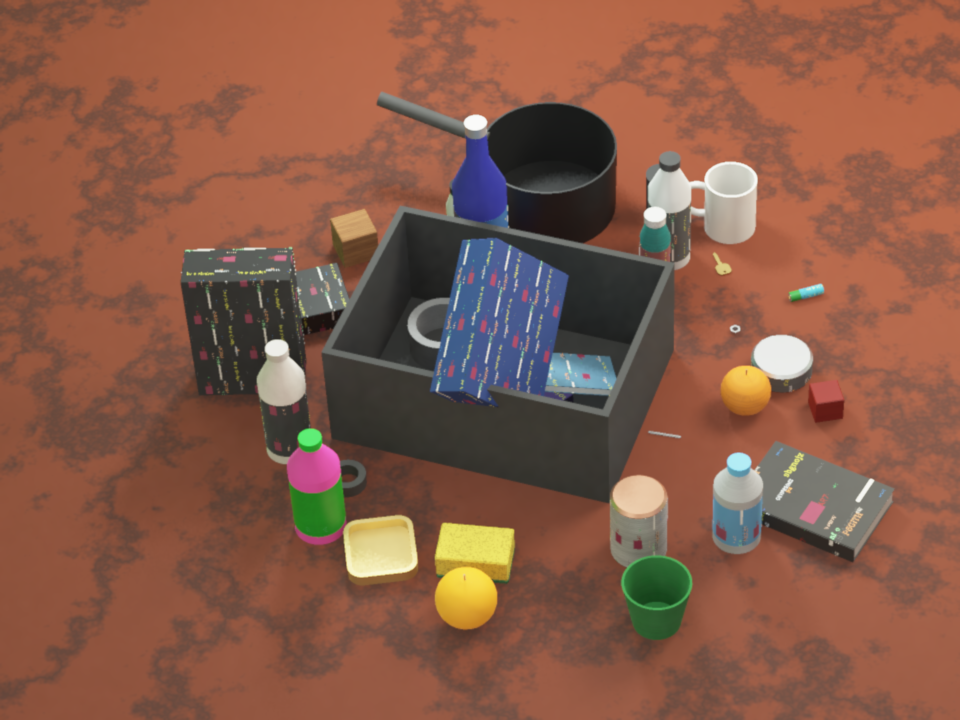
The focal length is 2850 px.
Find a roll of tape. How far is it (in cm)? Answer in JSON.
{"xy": [355, 471], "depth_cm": 384.9}
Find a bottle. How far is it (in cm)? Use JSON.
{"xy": [316, 490], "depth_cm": 369.7}
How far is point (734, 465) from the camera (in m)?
3.646
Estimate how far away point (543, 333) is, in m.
3.806
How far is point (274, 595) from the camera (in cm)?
371.6
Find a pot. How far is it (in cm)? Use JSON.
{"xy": [544, 165], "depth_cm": 427.2}
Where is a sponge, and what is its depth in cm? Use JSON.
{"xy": [475, 550], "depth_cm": 370.2}
